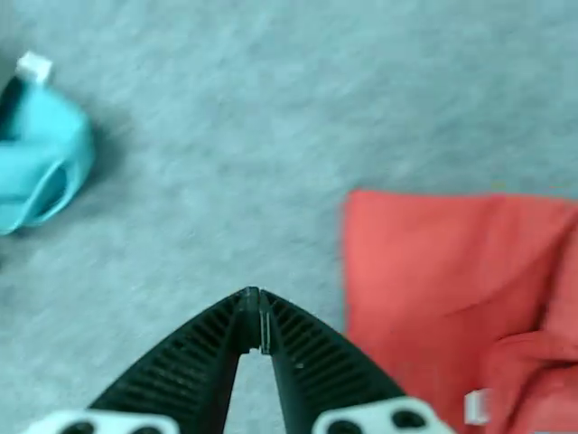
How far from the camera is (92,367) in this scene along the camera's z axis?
0.24 metres

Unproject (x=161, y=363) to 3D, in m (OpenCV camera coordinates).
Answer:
(-0.025, 0.032, 0.088)

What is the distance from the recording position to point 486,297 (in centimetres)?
20.9

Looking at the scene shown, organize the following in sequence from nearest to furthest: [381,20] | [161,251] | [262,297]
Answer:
1. [262,297]
2. [381,20]
3. [161,251]

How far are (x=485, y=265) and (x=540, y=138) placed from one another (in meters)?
0.07

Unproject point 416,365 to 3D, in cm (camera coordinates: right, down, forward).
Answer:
(7.0, 7.8, 21.0)

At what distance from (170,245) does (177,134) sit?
0.194ft

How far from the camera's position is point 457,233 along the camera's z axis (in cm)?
20.7

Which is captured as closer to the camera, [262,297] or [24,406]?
[262,297]

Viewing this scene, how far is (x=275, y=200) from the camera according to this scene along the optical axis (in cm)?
21.6

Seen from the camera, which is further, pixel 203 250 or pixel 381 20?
pixel 203 250

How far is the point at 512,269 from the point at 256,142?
14.3cm

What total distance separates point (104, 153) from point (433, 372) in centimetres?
20.0

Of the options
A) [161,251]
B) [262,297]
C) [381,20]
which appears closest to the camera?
[262,297]

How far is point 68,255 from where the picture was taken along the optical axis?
0.723ft

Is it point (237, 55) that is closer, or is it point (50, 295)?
point (237, 55)

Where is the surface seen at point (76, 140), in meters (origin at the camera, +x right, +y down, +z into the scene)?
(-0.096, -0.034, 0.195)

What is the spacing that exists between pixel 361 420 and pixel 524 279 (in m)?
0.17

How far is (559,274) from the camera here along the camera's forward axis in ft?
0.66

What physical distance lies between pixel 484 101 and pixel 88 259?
220 mm

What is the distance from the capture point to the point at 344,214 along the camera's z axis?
218 millimetres

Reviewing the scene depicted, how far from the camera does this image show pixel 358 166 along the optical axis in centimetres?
21.2

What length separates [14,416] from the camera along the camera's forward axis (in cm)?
24.6
